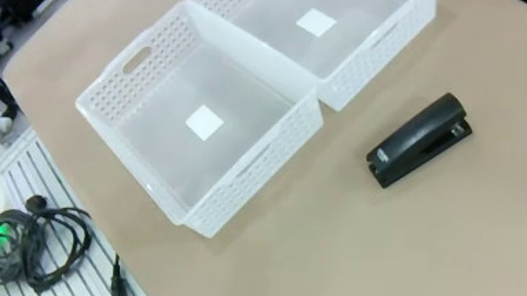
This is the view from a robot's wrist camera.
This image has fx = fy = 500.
- Okay, and how long is the black stapler?
[A] 0.03 meters [B] 0.06 meters [C] 0.12 meters
- C
- depth of the black stapler
[A] 0.33 meters [B] 0.49 meters
- B
